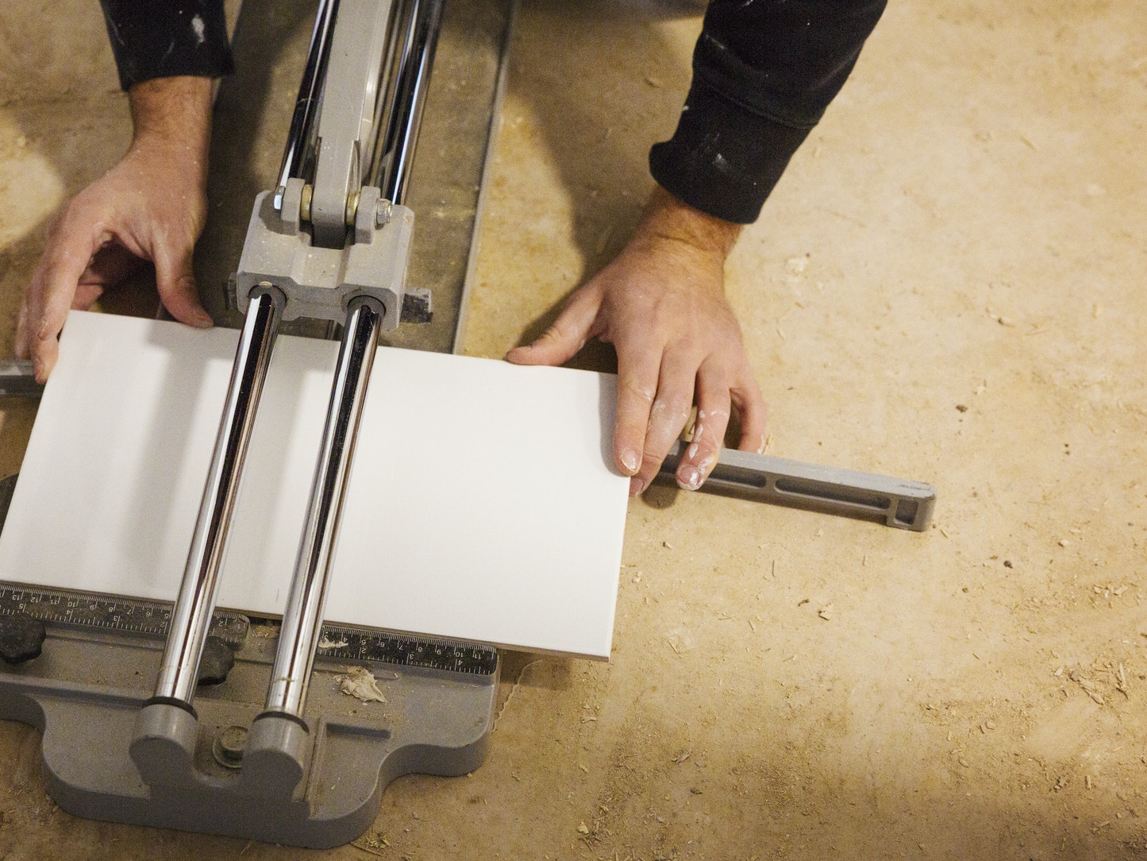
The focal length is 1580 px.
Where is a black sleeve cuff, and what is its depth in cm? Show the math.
Pixel: (723, 156)
Endpoints: (652, 156), (791, 156)
Apparent span = 791 - 652 = 139 px
Physical span ~ 9.6 cm
Depth = focal length * physical span / apparent span = 1580 * 9.6 / 139 = 109.1 cm
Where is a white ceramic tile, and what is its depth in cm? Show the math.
Pixel: (415, 495)
Endpoints: (29, 447), (620, 523)
Apparent span = sqrt((620 - 29)**2 + (523 - 447)**2) = 596 px
Physical span ~ 38.9 cm
Depth = focal length * physical span / apparent span = 1580 * 38.9 / 596 = 103.1 cm
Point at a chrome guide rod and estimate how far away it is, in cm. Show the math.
Pixel: (323, 511)
Endpoints: (285, 714), (367, 298)
Apparent span = sqrt((367 - 285)**2 + (714 - 298)**2) = 424 px
Physical span ~ 23.9 cm
Depth = focal length * physical span / apparent span = 1580 * 23.9 / 424 = 89.1 cm
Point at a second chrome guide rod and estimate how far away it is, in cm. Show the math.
Pixel: (218, 499)
Endpoints: (171, 700), (269, 287)
Apparent span = sqrt((269 - 171)**2 + (700 - 287)**2) = 424 px
Physical span ~ 24.1 cm
Depth = focal length * physical span / apparent span = 1580 * 24.1 / 424 = 89.8 cm
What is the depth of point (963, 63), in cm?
133.1
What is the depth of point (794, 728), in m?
1.02
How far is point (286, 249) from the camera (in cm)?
92.4
